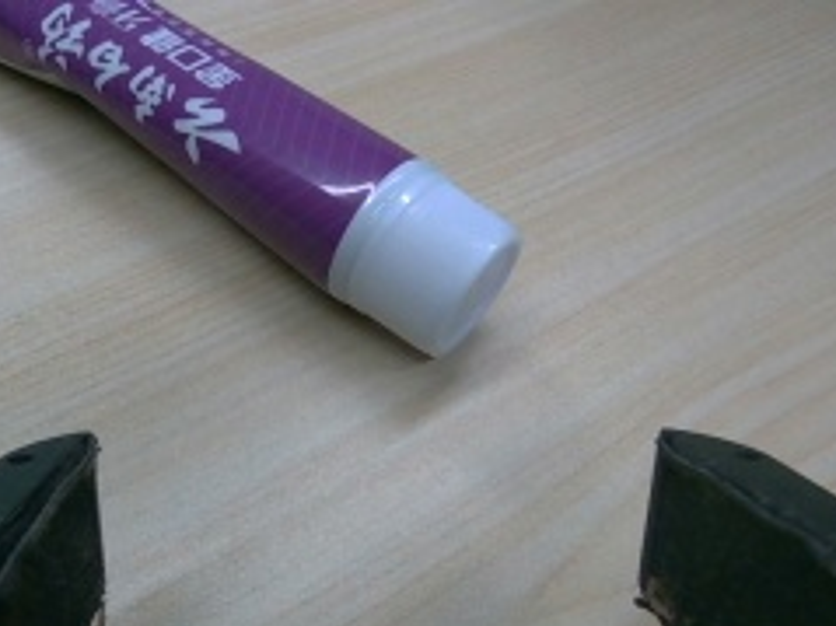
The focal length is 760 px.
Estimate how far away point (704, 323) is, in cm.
15.7
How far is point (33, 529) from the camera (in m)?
0.074
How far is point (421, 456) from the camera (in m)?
0.137
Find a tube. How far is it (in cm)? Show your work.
Location: (327, 190)
Opposite edges: (174, 171), (247, 59)
Size in pixels = sqrt((247 - 174)^2 + (171 - 59)^2) = 134 px
Physical size: about 2.5 cm
Distance from the camera = focal length * physical size / size in pixels = 760 * 2.5 / 134 = 14.2 cm
